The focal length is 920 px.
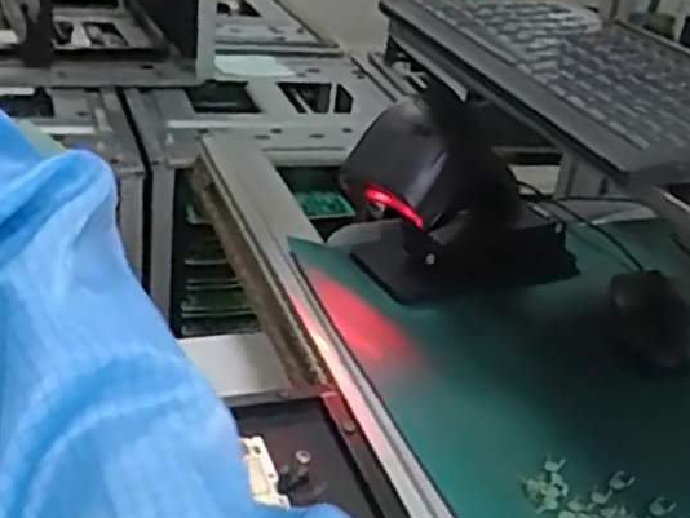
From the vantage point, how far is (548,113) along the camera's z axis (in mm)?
438

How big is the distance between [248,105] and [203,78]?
61 mm

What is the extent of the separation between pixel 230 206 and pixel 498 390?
0.953 ft

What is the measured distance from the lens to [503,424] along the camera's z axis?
506 millimetres

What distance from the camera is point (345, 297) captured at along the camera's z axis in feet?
1.946

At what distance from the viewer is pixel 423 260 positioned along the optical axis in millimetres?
650

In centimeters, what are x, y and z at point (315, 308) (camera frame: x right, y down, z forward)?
(-1.8, 3.1, 58.9)

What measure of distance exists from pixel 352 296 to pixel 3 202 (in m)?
0.327

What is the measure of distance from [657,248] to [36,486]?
0.532 meters

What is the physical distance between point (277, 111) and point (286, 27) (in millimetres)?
345

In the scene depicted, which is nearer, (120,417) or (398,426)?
(120,417)

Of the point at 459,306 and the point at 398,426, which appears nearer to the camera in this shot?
the point at 398,426

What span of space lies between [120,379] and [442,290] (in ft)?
1.272

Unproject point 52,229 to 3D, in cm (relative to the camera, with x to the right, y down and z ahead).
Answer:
(-8.9, -0.9, 28.7)

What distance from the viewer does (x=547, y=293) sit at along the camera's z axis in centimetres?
64.3

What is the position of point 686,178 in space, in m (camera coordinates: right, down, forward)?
(0.148, -0.035, 0.392)

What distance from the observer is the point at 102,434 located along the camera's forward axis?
26.3cm

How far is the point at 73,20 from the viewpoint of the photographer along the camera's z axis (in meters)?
1.207

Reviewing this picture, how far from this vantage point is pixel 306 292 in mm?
608

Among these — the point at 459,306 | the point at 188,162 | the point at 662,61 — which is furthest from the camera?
the point at 188,162

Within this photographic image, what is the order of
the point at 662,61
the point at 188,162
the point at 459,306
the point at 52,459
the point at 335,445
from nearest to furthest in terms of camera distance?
the point at 52,459, the point at 335,445, the point at 662,61, the point at 459,306, the point at 188,162

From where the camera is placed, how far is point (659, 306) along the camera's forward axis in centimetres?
59.4
